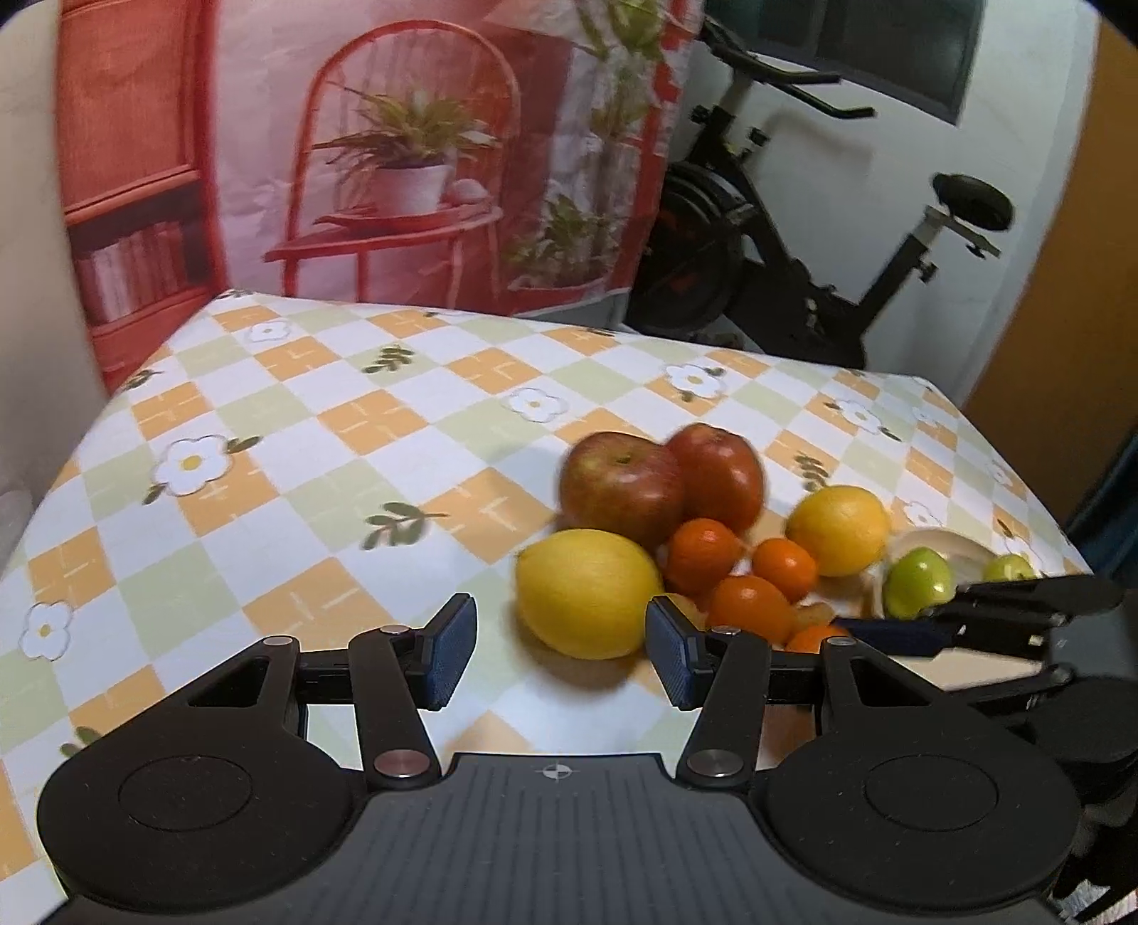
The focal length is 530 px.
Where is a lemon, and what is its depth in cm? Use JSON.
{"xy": [587, 585], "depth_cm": 20.6}
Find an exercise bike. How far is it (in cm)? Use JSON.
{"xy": [693, 277], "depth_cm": 134.4}
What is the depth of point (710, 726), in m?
0.069
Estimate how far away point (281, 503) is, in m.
0.269
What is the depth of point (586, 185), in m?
1.030
